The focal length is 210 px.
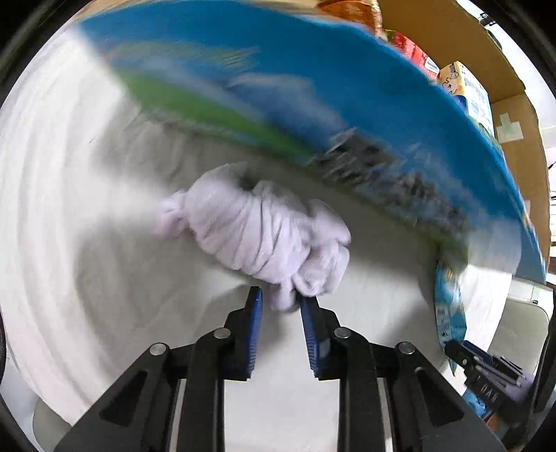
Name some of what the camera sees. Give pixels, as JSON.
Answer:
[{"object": "cardboard box", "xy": [347, 104]}, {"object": "snack bags", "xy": [417, 58]}]

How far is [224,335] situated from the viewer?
76 millimetres

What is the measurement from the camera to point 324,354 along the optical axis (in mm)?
72
